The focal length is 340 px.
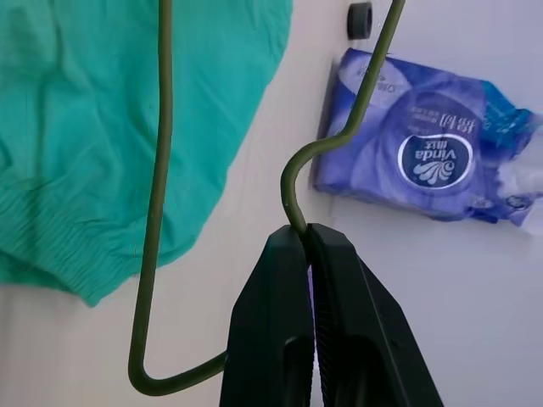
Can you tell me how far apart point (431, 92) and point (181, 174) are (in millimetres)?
484

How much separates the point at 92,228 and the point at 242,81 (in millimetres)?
188

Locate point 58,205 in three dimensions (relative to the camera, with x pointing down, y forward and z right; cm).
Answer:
(0.1, 14.6, -9.3)

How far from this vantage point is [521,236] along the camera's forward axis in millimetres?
586

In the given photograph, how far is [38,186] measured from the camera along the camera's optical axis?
0.140 m

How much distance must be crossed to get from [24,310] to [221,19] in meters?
0.227

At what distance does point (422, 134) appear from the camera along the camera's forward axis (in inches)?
21.55

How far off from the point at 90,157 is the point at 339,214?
0.587 meters

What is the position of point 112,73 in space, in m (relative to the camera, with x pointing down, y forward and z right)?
(-0.071, 0.181, -0.085)

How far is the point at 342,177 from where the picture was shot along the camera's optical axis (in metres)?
0.529

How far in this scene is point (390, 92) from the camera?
0.546m

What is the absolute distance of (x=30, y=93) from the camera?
0.432 ft

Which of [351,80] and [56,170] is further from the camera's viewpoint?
[351,80]

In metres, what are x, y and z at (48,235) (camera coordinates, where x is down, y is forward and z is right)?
(0.014, 0.146, -0.097)

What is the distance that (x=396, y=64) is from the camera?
1.803 feet

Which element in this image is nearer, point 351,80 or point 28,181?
point 28,181

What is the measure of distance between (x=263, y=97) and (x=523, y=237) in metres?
0.539

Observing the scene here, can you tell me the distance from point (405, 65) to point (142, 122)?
1.638 feet

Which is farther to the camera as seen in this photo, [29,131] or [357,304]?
[29,131]

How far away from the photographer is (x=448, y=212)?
55.2cm

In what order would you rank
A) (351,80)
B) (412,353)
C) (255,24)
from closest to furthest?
(412,353) → (255,24) → (351,80)

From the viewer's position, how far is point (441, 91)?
0.552m

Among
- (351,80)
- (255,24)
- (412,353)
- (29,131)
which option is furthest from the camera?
(351,80)
